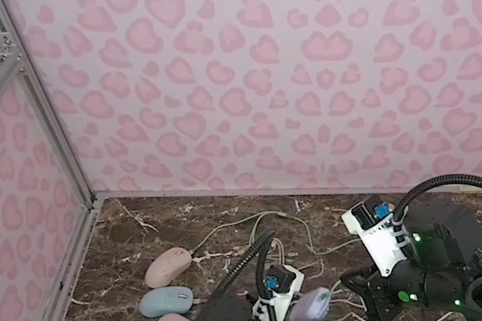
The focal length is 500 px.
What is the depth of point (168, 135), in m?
1.138
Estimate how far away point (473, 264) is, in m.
0.504
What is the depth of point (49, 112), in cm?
105.9
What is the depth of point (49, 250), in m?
1.120
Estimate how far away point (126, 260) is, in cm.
111.8
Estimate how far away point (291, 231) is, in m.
1.164
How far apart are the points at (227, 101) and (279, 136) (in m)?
0.148
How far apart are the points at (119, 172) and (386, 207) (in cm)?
86.3
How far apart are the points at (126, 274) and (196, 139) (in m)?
0.348
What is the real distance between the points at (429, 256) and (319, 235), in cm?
64.6
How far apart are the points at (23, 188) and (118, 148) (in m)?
0.233
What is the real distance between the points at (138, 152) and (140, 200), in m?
0.129
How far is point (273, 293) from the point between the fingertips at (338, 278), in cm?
9.8
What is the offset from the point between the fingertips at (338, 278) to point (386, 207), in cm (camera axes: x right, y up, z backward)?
4.6, 9.2, 11.7
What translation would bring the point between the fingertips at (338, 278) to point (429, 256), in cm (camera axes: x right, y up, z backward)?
8.2, 3.8, 17.3
